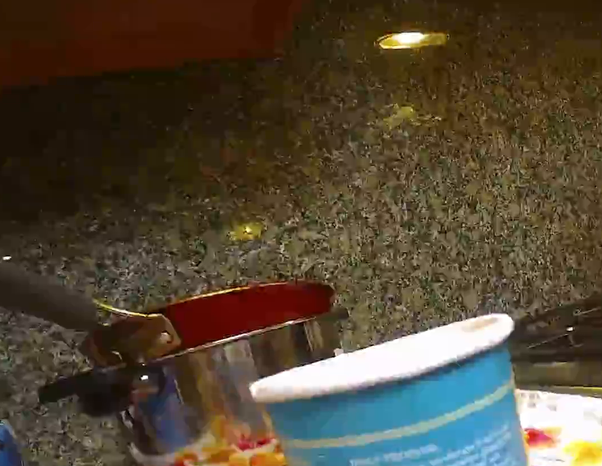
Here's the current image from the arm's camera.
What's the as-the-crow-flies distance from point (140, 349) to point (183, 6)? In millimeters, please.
402 millimeters.
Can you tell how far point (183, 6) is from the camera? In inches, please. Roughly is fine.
25 inches.
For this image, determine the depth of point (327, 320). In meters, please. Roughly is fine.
0.46 meters.
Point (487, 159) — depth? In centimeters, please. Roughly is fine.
83 centimeters.
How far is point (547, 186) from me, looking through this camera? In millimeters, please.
854 millimeters.
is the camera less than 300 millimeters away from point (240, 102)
No.
